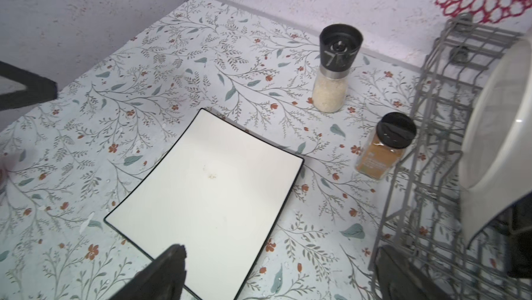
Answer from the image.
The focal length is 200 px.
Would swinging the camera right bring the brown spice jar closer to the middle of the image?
yes
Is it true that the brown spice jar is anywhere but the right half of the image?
no
